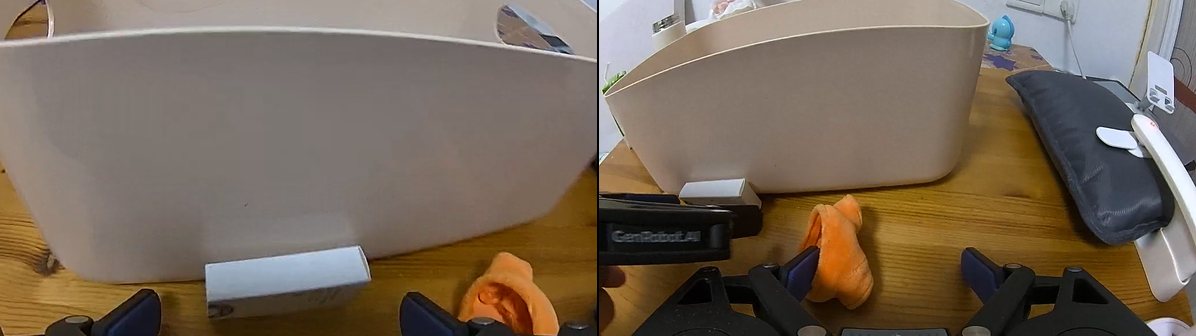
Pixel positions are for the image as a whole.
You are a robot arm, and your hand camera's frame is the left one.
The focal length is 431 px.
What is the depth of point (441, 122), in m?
0.119
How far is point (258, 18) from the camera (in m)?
0.286
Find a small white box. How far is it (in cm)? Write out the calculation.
Position in the image: (287, 288)
Endpoints: (206, 293), (370, 273)
Apparent span = sqrt((370 - 206)^2 + (293 - 273)^2) = 165 px
Actual span: about 5.8 cm
Depth = focal length * actual span / apparent span = 431 * 5.8 / 165 = 15.2 cm
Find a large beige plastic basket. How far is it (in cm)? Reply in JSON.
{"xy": [281, 139], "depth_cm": 11.2}
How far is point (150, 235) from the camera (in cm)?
13.7
